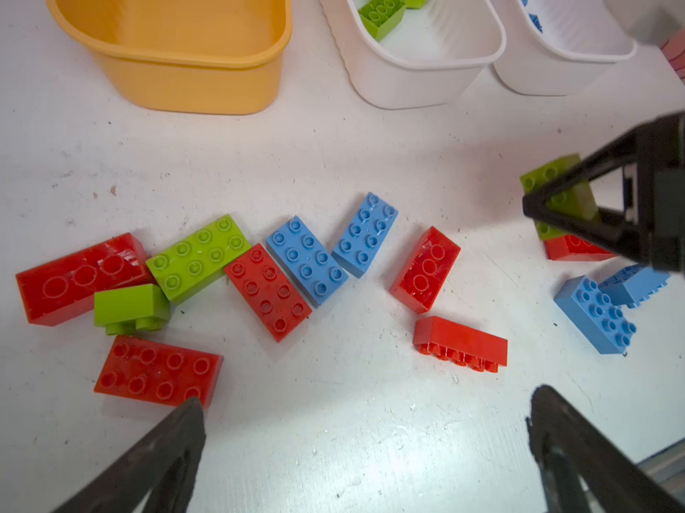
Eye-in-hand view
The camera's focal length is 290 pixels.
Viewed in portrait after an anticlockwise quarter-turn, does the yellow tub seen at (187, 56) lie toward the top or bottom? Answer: bottom
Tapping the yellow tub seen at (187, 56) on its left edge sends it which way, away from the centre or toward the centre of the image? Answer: toward the centre
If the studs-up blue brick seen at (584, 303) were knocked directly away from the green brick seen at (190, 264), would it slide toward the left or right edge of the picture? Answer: right
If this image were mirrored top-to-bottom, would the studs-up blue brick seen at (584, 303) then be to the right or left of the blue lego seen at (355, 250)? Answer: right
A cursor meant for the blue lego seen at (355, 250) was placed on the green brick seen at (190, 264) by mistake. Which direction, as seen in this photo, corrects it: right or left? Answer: right
